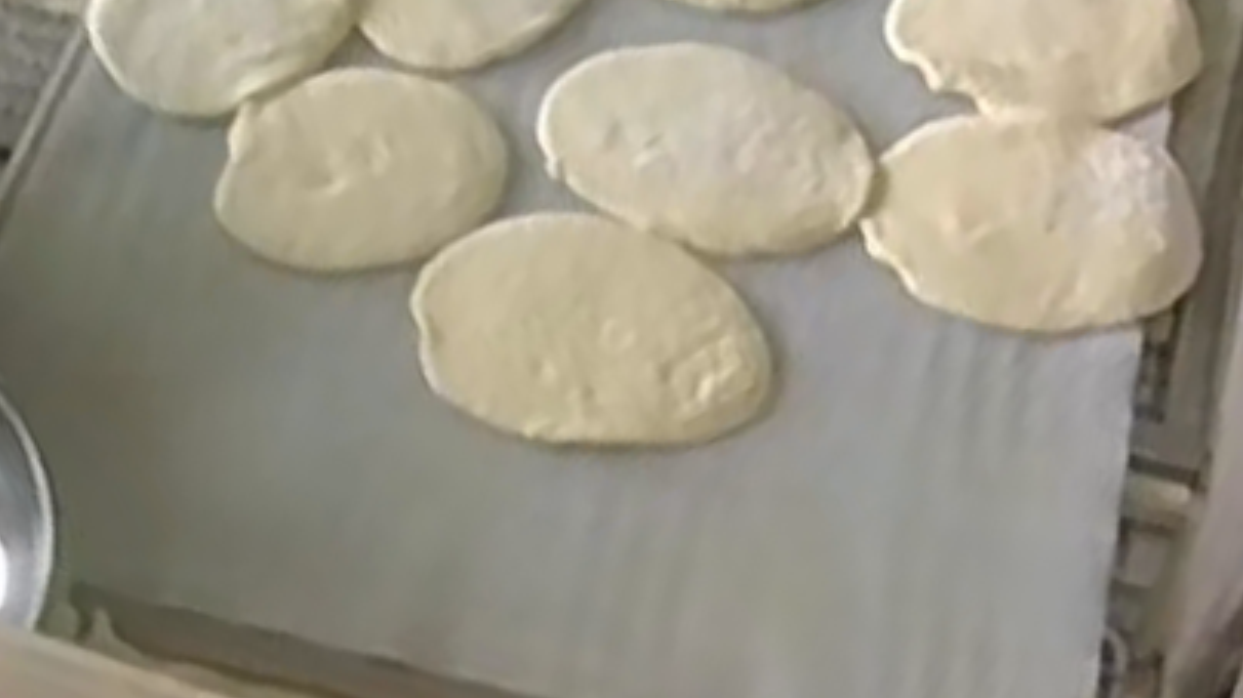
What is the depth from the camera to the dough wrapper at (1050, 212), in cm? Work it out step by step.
Edges: (869, 206), (1200, 263)
Physical size across the line of sight ≈ 11.8 cm
Size in the image = √((1200 − 869)² + (263 − 206)²) = 336 px
Focal length ≈ 2130 px
Distance = focal length × physical size / size in the image = 2130 × 11.8 / 336 = 74.8 cm
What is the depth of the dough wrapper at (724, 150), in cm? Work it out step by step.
Edges: (553, 82), (864, 211)
Physical size across the line of sight ≈ 12.1 cm
Size in the image = √((864 − 553)² + (211 − 82)²) = 337 px
Distance = focal length × physical size / size in the image = 2130 × 12.1 / 337 = 76.5 cm
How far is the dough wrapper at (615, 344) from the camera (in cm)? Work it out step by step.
Edges: (416, 347), (772, 347)
Physical size across the line of sight ≈ 12.1 cm
Size in the image = 772 − 416 = 356 px
Distance = focal length × physical size / size in the image = 2130 × 12.1 / 356 = 72.4 cm
